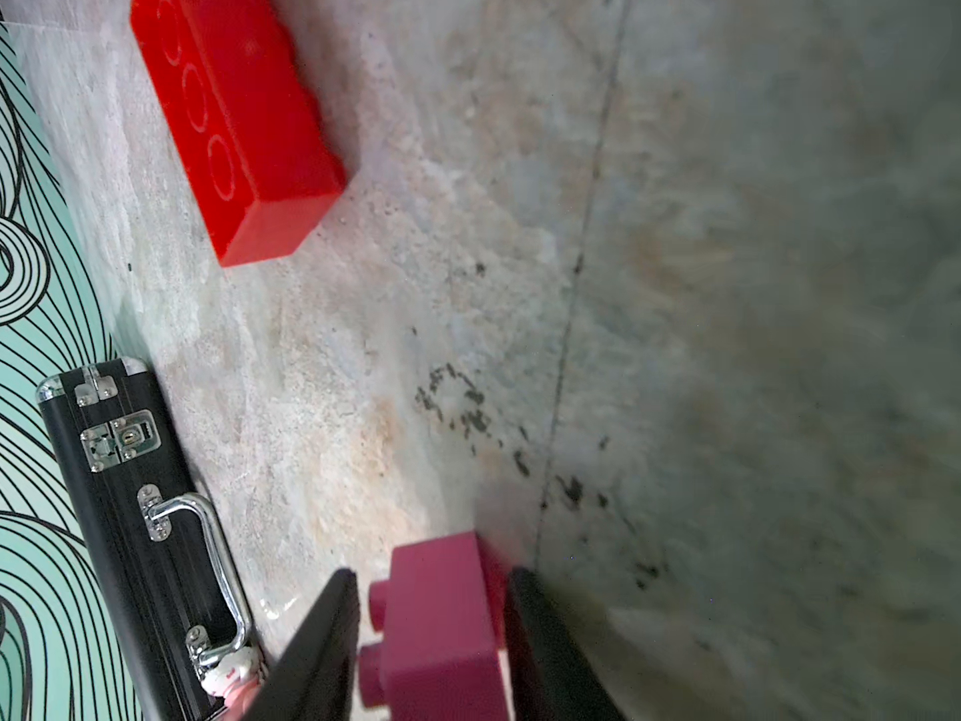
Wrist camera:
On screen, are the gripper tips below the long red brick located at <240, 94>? yes
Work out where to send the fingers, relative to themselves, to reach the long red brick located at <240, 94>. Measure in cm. left 3.8 cm, up 8.7 cm, forward 3.8 cm
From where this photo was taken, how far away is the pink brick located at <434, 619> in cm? 7.8 cm
